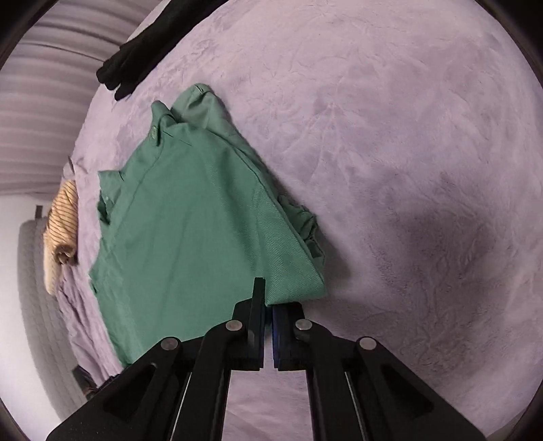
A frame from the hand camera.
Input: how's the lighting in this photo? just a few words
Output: fairly bright with soft shadows
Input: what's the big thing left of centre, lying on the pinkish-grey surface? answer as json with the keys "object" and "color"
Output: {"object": "piece of cloth", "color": "green"}
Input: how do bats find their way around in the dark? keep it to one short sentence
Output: most bats use echolocation, listening for echoes of their own calls.
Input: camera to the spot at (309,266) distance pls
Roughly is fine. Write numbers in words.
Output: one hundred twelve millimetres
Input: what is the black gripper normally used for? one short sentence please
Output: it's used for grabbing and holding things.
